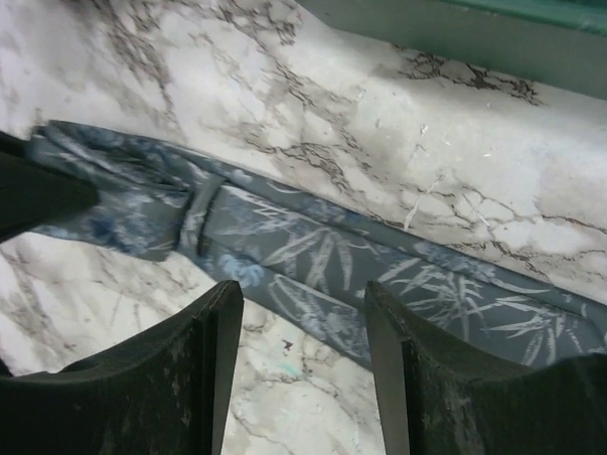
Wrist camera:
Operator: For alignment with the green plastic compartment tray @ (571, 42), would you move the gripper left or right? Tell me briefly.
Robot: right
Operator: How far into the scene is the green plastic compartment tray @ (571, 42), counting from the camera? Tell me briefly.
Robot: Looks like 0.098 metres.
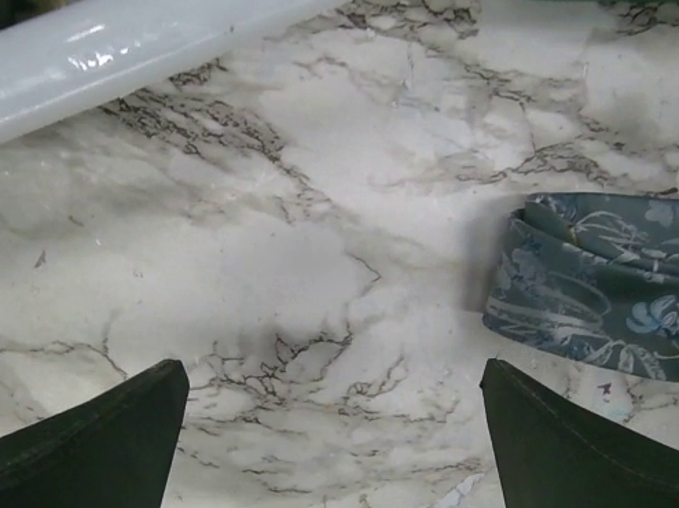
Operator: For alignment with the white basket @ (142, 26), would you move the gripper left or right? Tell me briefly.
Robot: left
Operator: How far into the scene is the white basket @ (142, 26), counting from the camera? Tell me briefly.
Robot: Looks like 0.097 metres.
